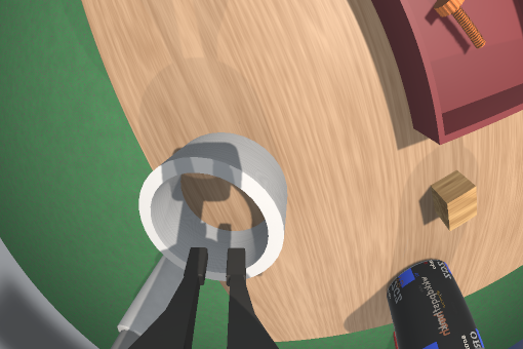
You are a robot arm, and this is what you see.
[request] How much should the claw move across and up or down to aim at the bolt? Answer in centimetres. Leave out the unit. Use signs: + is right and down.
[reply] [13.2, -14.5]
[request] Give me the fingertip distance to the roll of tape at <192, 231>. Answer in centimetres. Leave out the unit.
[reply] 6.7
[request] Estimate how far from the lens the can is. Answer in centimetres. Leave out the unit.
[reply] 11.3
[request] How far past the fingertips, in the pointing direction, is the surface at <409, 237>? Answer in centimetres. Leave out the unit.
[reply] 3.5
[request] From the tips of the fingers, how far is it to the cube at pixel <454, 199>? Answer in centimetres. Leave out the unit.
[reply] 16.1
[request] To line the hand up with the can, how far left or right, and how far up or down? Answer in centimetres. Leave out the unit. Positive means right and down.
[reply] [15.8, 6.5]
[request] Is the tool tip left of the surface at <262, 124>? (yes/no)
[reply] yes
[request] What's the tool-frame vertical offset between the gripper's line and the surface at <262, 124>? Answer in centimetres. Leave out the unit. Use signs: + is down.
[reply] -5.6
